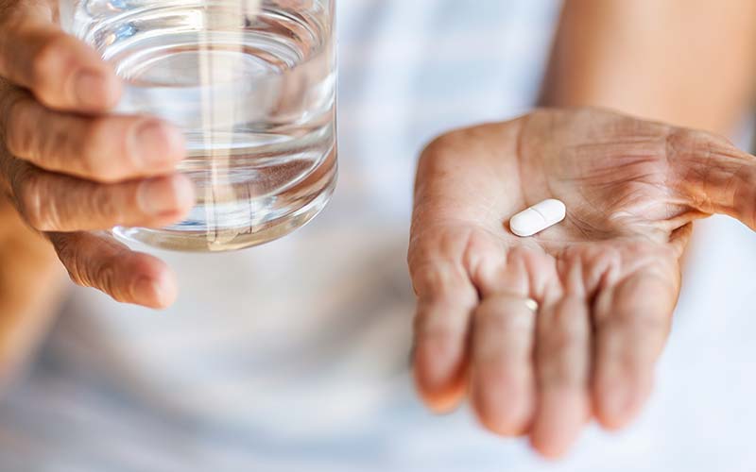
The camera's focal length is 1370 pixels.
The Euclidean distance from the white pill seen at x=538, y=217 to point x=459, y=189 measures 2.5 centimeters.
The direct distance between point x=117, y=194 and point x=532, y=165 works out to 14.1 centimeters.
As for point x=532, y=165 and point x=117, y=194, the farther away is point x=532, y=165.
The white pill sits 38.2 centimeters from the camera.
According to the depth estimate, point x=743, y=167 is 36.7 centimeters from the camera.
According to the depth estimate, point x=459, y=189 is 39.1 centimeters from the camera.
